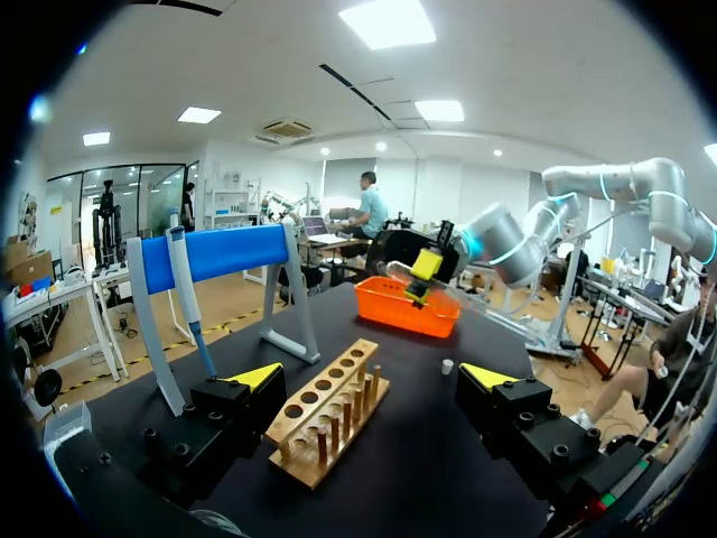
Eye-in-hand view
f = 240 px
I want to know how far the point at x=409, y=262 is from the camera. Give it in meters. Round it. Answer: It's about 0.37 meters away.
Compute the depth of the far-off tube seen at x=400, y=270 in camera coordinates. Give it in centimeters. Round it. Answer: 28 centimeters or so.
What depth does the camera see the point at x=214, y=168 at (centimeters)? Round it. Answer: The point at x=214, y=168 sits about 355 centimeters away.
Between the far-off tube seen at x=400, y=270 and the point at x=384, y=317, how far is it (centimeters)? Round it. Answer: My estimate is 39 centimeters.
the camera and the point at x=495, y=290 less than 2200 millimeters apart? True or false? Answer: false
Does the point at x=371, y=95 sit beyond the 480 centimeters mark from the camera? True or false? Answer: false
